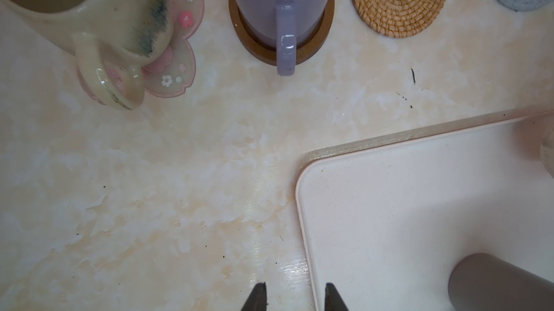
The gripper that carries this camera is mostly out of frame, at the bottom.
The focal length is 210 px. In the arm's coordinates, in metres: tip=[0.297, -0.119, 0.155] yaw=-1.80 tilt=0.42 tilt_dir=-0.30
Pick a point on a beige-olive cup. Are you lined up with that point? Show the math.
Beige-olive cup: pixel (113, 27)
Going straight down, the gripper lands at: (288, 214)
Error right in the picture: about -0.126 m
Error up in the picture: about 0.146 m
Picture right, in the arm's axes = (cos(yaw), sin(yaw)) = (cos(-1.80), sin(-1.80)) = (-0.227, -0.974)
Picture up, in the arm's axes = (-sin(yaw), cos(yaw)) = (0.974, -0.227)
Move = error right * picture right + error up * picture up = -0.126 * (-0.227, -0.974) + 0.146 * (0.974, -0.227) = (0.171, 0.090) m
New position = tip + move = (0.297, -0.119) + (0.171, 0.090) = (0.468, -0.029) m
Distance to move = sqrt(0.171^2 + 0.090^2) = 0.193 m
Lined up (within 0.02 m)? 0.193 >= 0.02, so no
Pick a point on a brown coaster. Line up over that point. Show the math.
Brown coaster: pixel (397, 13)
Going straight down, the gripper lands at: (288, 214)
Error right in the picture: about 0.119 m
Error up in the picture: about 0.206 m
Picture right, in the arm's axes = (cos(yaw), sin(yaw)) = (cos(-1.80), sin(-1.80)) = (-0.227, -0.974)
Picture up, in the arm's axes = (-sin(yaw), cos(yaw)) = (0.974, -0.227)
Move = error right * picture right + error up * picture up = 0.119 * (-0.227, -0.974) + 0.206 * (0.974, -0.227) = (0.174, -0.163) m
New position = tip + move = (0.297, -0.119) + (0.174, -0.163) = (0.471, -0.282) m
Distance to move = sqrt(0.174^2 + (-0.163)^2) = 0.238 m
Already lined up (within 0.02 m)? 0.238 >= 0.02, so no
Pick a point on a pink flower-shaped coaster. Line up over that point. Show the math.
Pink flower-shaped coaster: pixel (169, 74)
Going straight down, the gripper lands at: (288, 214)
Error right in the picture: about -0.127 m
Error up in the picture: about 0.145 m
Picture right, in the arm's axes = (cos(yaw), sin(yaw)) = (cos(-1.80), sin(-1.80)) = (-0.227, -0.974)
Picture up, in the arm's axes = (-sin(yaw), cos(yaw)) = (0.974, -0.227)
Move = error right * picture right + error up * picture up = -0.127 * (-0.227, -0.974) + 0.145 * (0.974, -0.227) = (0.170, 0.091) m
New position = tip + move = (0.297, -0.119) + (0.170, 0.091) = (0.467, -0.028) m
Distance to move = sqrt(0.170^2 + 0.091^2) = 0.193 m
Already lined up (within 0.02 m)? 0.193 >= 0.02, so no
